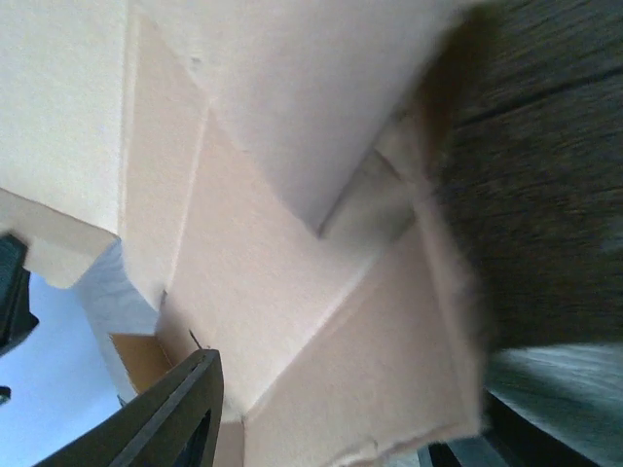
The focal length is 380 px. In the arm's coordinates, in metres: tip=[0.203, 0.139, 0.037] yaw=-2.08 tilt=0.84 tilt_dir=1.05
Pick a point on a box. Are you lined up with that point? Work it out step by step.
Box: at (249, 121)
Spot straight below the gripper: (377, 329)
Gap right in the picture ≈ -0.059 m
Gap up in the picture ≈ 0.052 m
Picture right, in the arm's axes = (cos(yaw), sin(yaw)) = (cos(-2.08), sin(-2.08)) = (-0.487, -0.873)
Picture up, in the arm's axes = (-sin(yaw), cos(yaw)) = (0.873, -0.487)
Move = gap right × picture right + gap up × picture up = -0.059 × (-0.487, -0.873) + 0.052 × (0.873, -0.487) = (0.074, 0.026) m
Goal = tip + move = (0.203, 0.139) + (0.074, 0.026) = (0.277, 0.165) m
Length of the move = √(0.074² + 0.026²) = 0.078 m
Lined up (within 0.02 m)? 0.078 ≥ 0.02, so no
